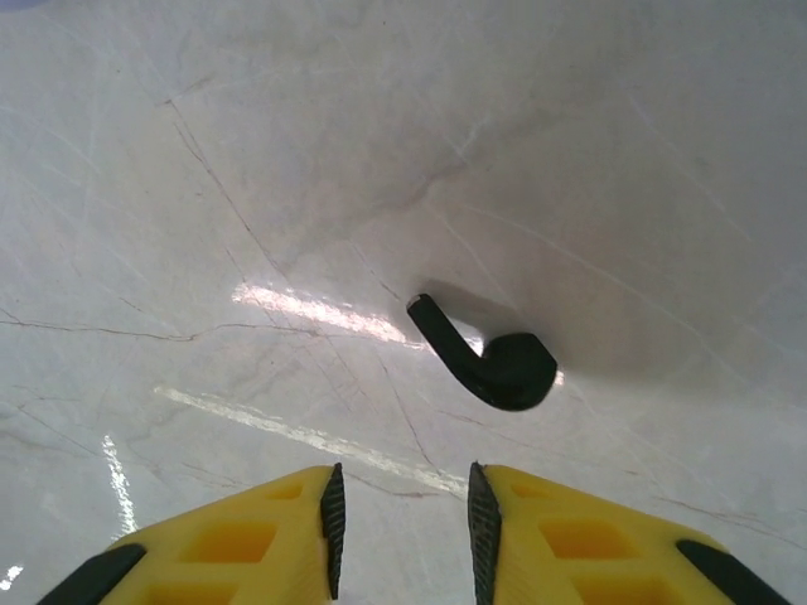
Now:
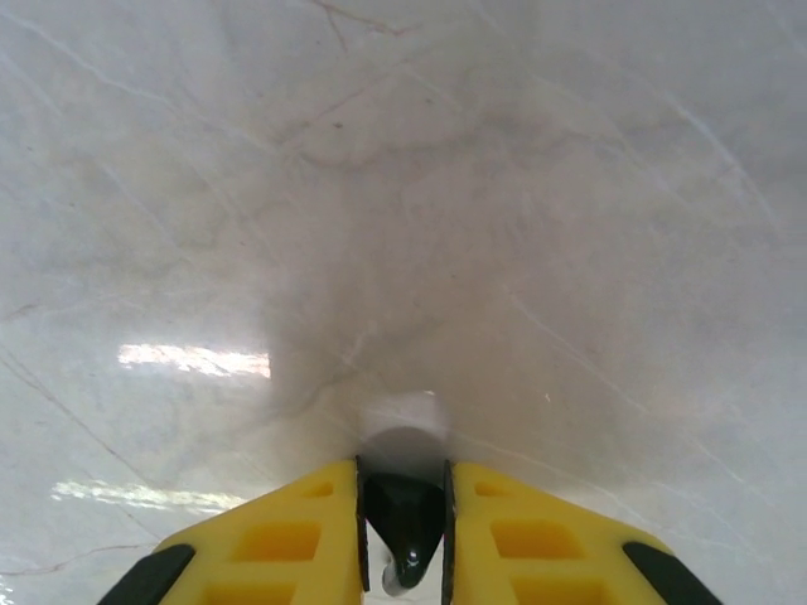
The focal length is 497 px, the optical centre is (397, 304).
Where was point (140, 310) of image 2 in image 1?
[290, 87]
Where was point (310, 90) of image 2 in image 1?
out of view
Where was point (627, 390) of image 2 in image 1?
[734, 212]
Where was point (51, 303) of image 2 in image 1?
[222, 76]
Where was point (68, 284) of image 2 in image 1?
[237, 58]
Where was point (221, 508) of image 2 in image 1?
[327, 297]
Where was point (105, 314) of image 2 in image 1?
[261, 90]
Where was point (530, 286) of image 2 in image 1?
[646, 82]
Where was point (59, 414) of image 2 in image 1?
[213, 186]
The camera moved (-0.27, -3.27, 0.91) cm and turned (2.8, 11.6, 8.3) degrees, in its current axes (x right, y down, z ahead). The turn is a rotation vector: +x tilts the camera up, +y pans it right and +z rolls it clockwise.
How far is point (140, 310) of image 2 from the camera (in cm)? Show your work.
Same point in image 1: (290, 87)
Lens distortion: small
Corrected for the turn = (290, 87) rotated by (-2.8, -11.6, -8.3) degrees = (151, 127)
Shift in y = 127 − 310 = -183 px
Pixels from centre = 127 − 304 = -177 px
Depth = (focal length × move down − pixels from centre × move ahead) ÷ shift = (497 × (-3.27) − (-177) × 0.91) ÷ (-183) = (-1625.19 − (-161.07)) ÷ (-183) = -1464.12 ÷ (-183) = 8.0 cm
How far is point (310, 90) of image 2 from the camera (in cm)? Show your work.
Same point in image 1: out of view, so can't triangulate
Depth by eye ≈ 6.5 cm
